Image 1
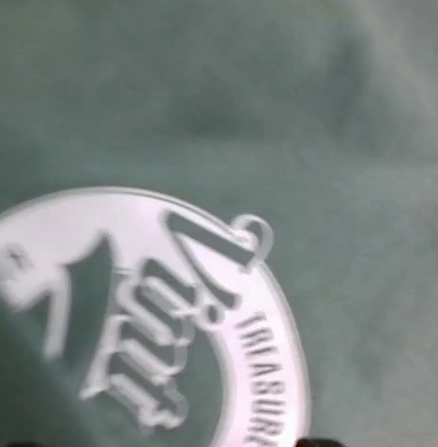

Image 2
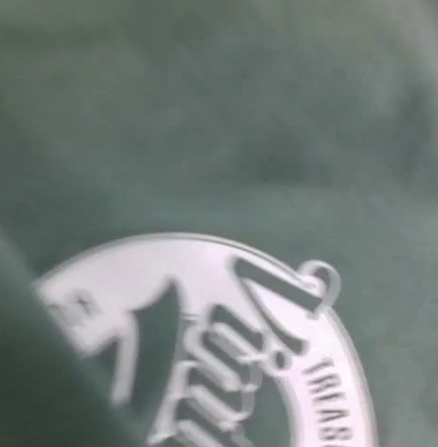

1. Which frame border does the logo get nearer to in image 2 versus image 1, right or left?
right
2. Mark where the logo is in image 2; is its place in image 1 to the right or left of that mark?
left
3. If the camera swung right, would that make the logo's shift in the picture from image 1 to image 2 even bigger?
no
